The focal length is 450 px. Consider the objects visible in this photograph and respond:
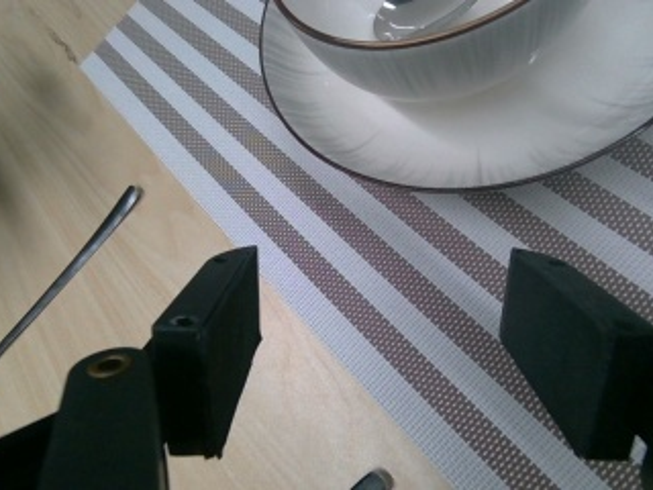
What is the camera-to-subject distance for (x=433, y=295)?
173 mm

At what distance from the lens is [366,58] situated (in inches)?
5.12

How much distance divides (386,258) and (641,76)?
0.370 feet

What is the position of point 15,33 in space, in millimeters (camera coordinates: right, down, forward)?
(-242, -165, 349)

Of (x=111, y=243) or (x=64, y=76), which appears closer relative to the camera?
(x=111, y=243)

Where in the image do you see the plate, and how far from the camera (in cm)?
(541, 133), 16.5 cm

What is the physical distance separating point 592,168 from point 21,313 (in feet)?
0.979

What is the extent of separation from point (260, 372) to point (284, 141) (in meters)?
0.111

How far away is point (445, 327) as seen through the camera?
168 mm

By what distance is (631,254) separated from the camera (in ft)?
0.496

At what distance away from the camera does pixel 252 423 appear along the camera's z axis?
18.6 cm

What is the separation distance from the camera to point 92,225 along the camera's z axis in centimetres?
25.6

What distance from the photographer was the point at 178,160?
0.245m

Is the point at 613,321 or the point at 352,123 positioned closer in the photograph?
the point at 613,321

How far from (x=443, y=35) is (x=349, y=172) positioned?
60 mm

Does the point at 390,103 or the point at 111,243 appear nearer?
the point at 390,103

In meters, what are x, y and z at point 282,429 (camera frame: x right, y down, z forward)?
(-0.018, 0.075, 0.180)

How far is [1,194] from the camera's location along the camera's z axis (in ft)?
0.972
